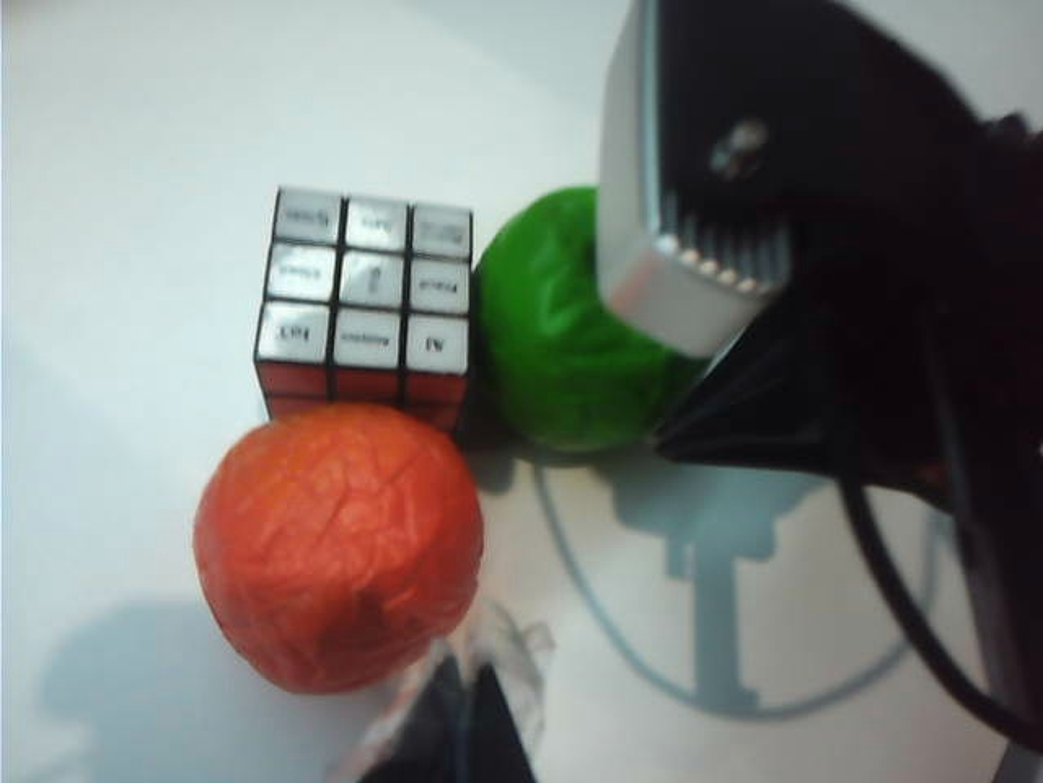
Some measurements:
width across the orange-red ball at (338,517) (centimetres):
7
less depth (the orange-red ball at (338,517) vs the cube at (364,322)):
orange-red ball
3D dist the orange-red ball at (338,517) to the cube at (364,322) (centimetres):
6
